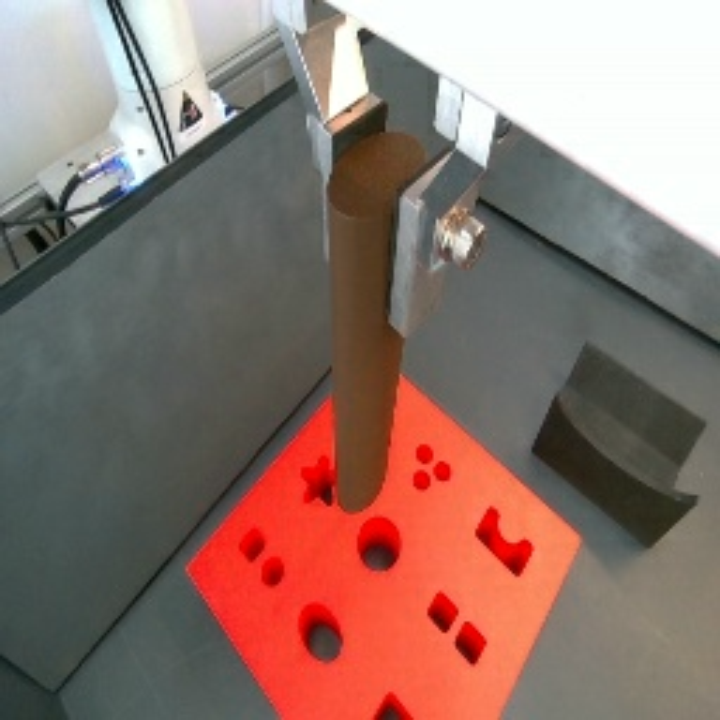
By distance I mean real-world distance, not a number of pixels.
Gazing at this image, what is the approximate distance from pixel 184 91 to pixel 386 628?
1.687 ft

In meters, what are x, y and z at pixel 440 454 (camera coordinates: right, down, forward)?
(0.078, 0.061, 0.390)

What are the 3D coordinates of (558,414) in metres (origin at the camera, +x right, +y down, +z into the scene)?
(0.188, 0.036, 0.399)

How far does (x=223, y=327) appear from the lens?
1.403ft

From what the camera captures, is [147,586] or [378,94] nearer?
[147,586]

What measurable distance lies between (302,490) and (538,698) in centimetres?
22.5

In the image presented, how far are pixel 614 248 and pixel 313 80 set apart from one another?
1.802 feet

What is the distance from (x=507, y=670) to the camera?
0.308m

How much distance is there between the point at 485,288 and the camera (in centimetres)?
55.6

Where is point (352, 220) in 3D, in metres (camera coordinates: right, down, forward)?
(0.000, -0.028, 0.114)

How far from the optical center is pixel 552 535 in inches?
13.84

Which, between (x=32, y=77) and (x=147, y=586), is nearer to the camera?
(x=147, y=586)

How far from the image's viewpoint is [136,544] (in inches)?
15.17

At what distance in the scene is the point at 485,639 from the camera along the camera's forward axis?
319mm

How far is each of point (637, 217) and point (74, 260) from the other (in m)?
0.619

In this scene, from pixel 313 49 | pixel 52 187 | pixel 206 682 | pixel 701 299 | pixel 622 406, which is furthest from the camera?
pixel 52 187

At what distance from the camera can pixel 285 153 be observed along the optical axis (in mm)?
464

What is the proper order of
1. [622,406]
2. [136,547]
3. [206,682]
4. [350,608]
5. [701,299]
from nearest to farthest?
[350,608], [206,682], [136,547], [622,406], [701,299]

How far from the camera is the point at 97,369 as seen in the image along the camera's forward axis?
36.9 cm

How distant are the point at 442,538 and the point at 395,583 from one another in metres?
0.048

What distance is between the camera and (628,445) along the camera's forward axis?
44.0 centimetres

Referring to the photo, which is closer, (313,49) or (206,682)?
(313,49)

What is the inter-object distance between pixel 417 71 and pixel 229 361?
373mm
